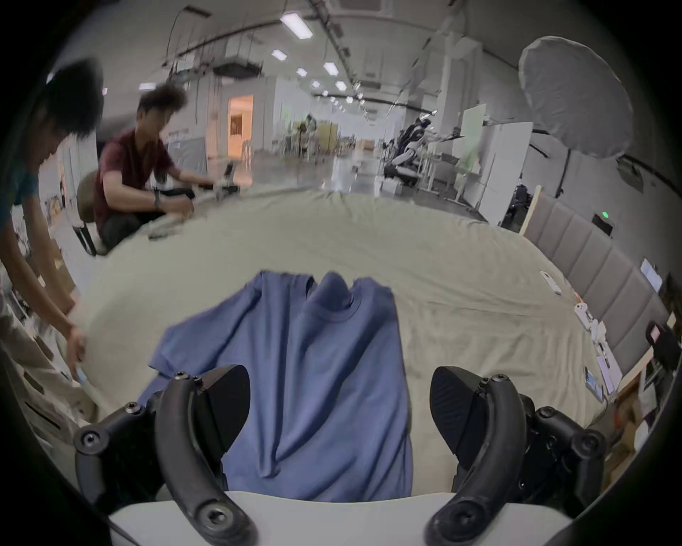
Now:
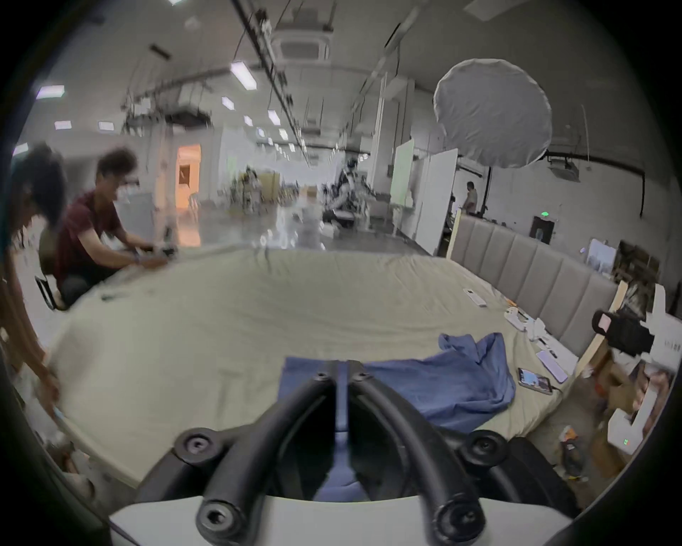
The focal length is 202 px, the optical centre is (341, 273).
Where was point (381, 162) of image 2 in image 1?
[446, 124]
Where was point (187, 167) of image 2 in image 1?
[238, 118]
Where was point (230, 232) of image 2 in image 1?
[285, 179]
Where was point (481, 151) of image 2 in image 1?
[565, 131]
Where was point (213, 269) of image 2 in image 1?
[281, 207]
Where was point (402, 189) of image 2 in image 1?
[469, 154]
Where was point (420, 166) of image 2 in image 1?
[490, 133]
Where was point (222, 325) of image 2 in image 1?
[301, 269]
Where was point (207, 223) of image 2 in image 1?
[261, 171]
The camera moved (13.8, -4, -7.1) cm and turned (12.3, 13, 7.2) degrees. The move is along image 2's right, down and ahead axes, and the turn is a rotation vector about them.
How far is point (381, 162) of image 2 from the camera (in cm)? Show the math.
In image 1: (446, 124)
Lens distortion: too large to triangulate
Depth by eye ≈ 539.0 cm
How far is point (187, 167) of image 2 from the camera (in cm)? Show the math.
In image 1: (238, 118)
Lens distortion: too large to triangulate
Depth by eye ≈ 492.0 cm
